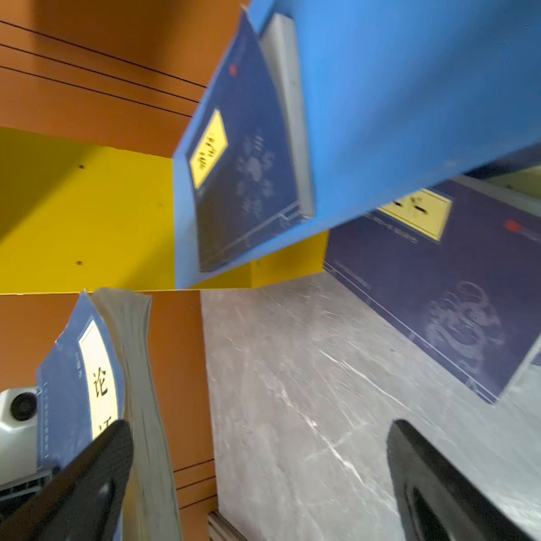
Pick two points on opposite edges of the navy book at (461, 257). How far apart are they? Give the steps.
True size ≈ 13.1 cm
Endpoints: (401, 332), (513, 193)
Size in pixels = √((513 − 401)² + (332 − 193)²) = 179 px
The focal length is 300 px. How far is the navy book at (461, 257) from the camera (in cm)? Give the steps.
Depth = focal length × true size ÷ size in pixels = 300 × 13.1 ÷ 179 = 22.0 cm
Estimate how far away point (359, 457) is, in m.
0.33
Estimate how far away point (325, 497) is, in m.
0.37
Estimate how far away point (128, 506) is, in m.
0.14
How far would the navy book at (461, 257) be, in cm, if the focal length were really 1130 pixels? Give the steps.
Depth = focal length × true size ÷ size in pixels = 1130 × 13.1 ÷ 179 = 82.7 cm
